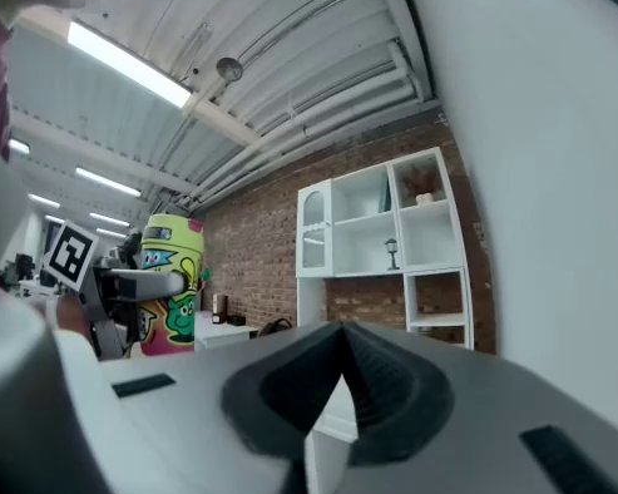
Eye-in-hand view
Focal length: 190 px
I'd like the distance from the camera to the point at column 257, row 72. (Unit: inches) That's 52.3 inches.
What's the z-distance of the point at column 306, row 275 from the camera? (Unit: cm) 124.9 centimeters from the camera.
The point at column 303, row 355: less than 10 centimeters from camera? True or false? true
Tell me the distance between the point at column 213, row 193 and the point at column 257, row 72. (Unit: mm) 2019 millimeters
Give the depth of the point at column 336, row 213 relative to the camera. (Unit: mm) Looks like 1236 millimeters.
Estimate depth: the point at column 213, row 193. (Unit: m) 2.898 meters.
